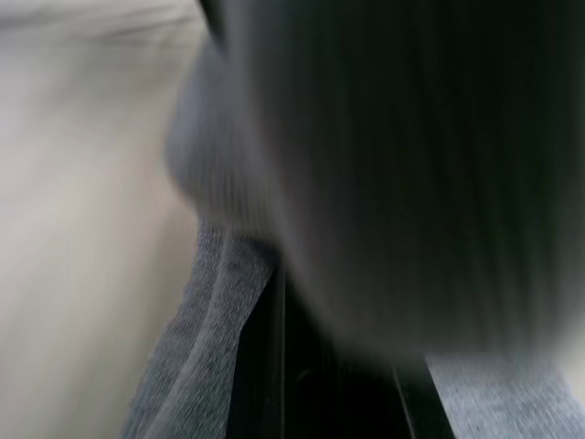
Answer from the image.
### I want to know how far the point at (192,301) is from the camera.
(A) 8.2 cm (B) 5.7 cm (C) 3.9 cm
(A) 8.2 cm

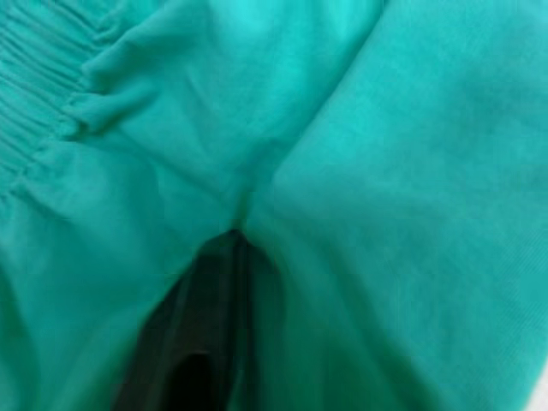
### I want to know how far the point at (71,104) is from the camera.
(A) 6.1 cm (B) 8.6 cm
(B) 8.6 cm

